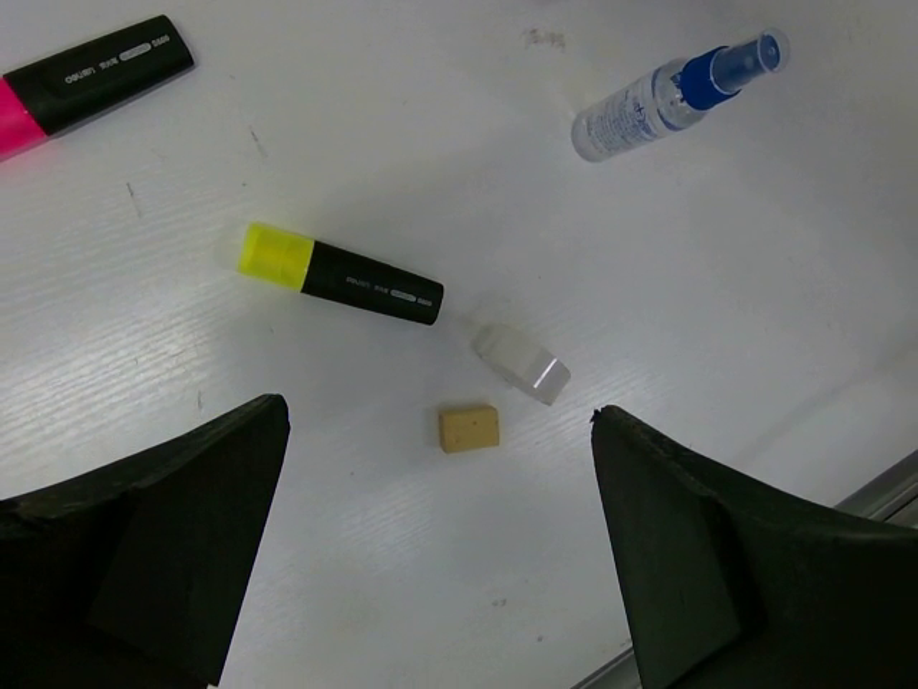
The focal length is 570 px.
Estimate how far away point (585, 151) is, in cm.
33.0
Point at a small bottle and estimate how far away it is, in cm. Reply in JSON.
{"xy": [670, 99], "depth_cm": 25.7}
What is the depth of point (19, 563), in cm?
6.0
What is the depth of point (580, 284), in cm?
34.5
